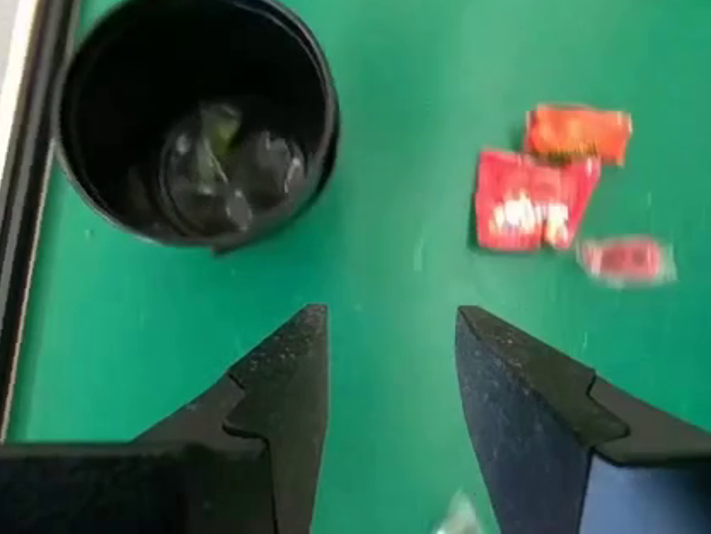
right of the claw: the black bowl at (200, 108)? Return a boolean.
false
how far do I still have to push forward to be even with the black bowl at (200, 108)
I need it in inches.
11.7
